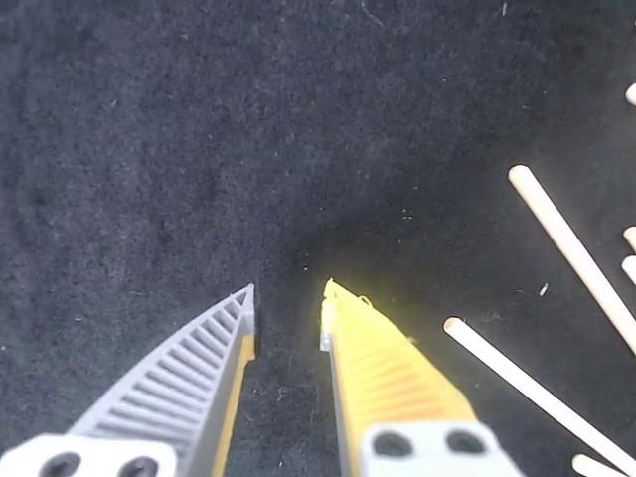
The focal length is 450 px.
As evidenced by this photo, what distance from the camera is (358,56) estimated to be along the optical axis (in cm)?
11.9

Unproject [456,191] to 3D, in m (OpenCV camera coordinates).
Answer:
(0.043, -0.012, 0.129)

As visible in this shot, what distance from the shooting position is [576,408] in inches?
5.75

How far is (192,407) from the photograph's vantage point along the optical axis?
8.4cm

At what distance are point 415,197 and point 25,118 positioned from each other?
0.11 metres

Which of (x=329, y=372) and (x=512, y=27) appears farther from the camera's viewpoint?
(x=329, y=372)

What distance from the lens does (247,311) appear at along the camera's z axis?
115mm

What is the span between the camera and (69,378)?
140mm

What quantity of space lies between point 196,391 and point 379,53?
9.3 centimetres

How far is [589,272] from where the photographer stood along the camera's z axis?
0.13m

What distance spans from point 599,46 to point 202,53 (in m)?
0.10

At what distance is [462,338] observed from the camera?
0.14 meters

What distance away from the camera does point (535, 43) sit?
12.0 cm

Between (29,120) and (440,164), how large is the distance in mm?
113

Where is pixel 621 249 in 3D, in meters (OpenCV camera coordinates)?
(0.093, 0.005, 0.133)

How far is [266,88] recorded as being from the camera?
0.12m

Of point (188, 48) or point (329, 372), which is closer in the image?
point (188, 48)

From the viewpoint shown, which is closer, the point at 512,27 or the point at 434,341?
the point at 512,27

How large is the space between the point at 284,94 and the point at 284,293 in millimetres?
57

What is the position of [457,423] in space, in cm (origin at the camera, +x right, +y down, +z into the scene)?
(2.6, 3.3, 7.7)

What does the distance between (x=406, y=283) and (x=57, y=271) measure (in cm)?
10.2
